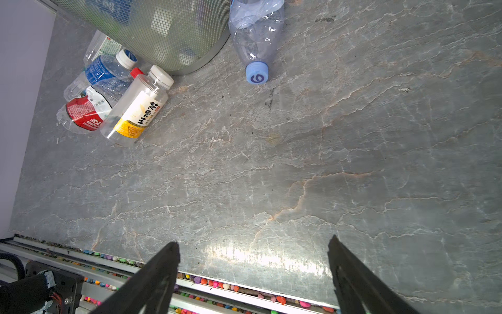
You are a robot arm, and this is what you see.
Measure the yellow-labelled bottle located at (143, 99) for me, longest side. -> approx. 6.0 in
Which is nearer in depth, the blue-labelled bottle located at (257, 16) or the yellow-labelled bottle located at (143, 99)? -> the blue-labelled bottle
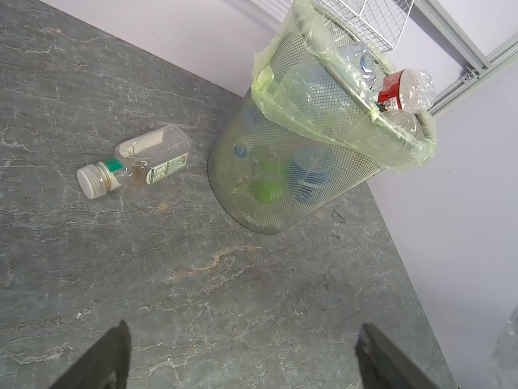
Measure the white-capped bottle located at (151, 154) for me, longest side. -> approx. 6.4 in
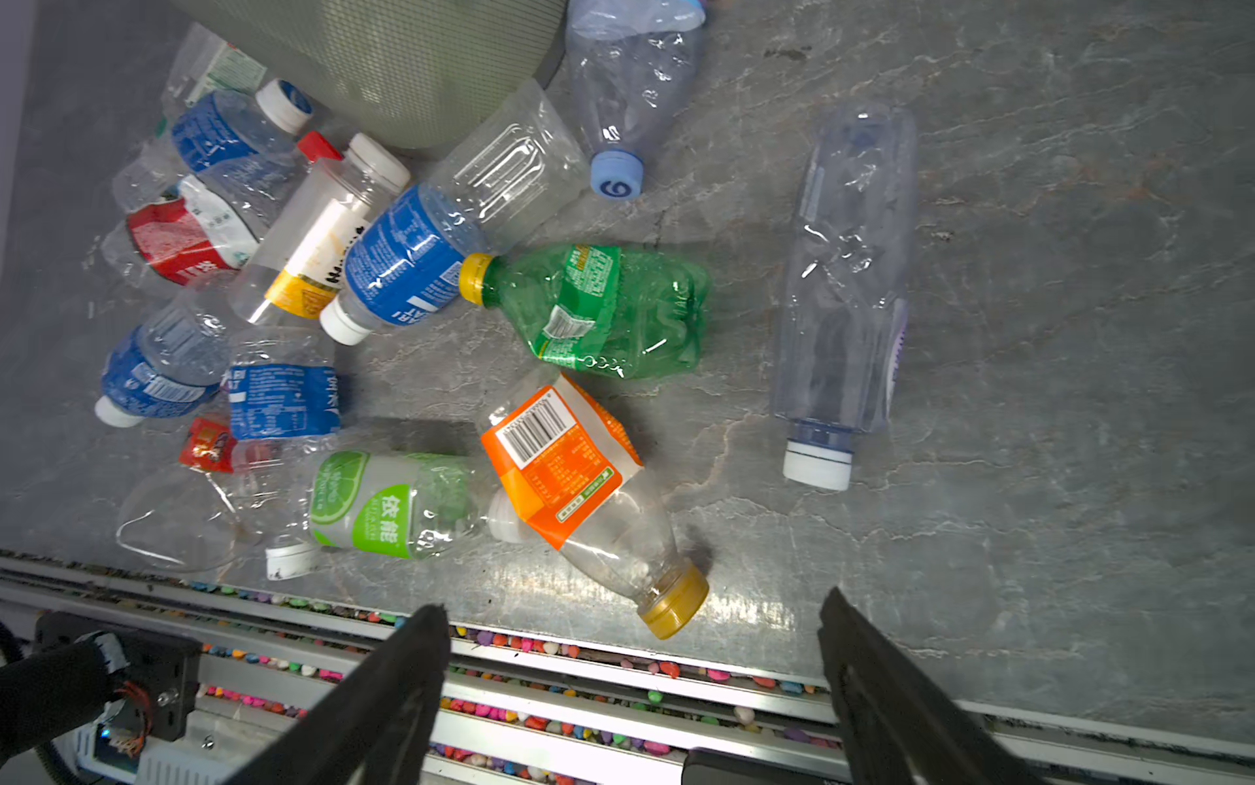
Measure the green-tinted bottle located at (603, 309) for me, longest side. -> approx. 5.9 in
